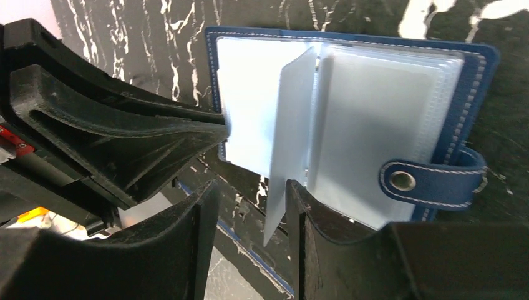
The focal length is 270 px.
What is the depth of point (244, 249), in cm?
29.6
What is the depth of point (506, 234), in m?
0.033
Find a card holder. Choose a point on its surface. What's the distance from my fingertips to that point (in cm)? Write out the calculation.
Where the fingertips would meet: at (250, 185), depth: about 14.9 cm
Card holder: at (347, 107), depth: about 14.0 cm
Forward = object depth - fingertip depth = 14.0 - 14.9 = -0.9 cm
Right of the fingertips: about 5.1 cm
Down from the fingertips: about -4.1 cm
Total distance = sqrt(forward^2 + right^2 + down^2) = sqrt((-0.9)^2 + 5.1^2 + (-4.1)^2) = 6.6 cm
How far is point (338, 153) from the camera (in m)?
0.154
